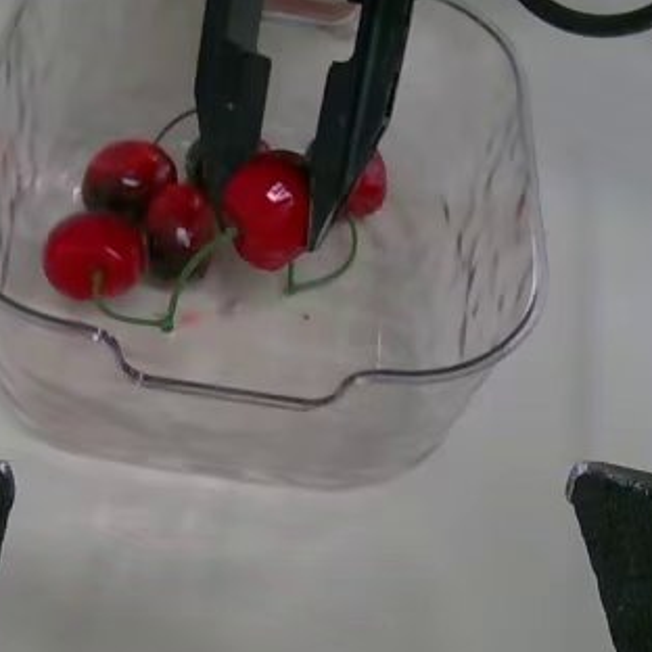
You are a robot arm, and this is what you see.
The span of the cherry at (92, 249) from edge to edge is 0.030 m.
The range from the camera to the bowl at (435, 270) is 0.299 m.
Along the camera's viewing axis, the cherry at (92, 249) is 0.252 m out.
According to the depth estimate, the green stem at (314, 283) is 0.291 m from the camera.
